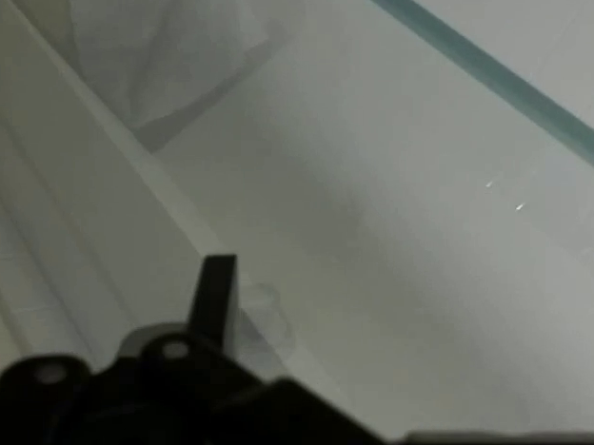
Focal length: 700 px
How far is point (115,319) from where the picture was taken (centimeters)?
90.9 centimeters.
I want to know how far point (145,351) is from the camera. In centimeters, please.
11.5 centimeters.
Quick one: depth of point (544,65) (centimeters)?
53.3 centimeters.
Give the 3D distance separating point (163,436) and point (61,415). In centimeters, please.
2.1 centimeters.
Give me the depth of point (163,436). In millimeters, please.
116 millimeters.
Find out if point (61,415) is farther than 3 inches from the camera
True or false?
True.
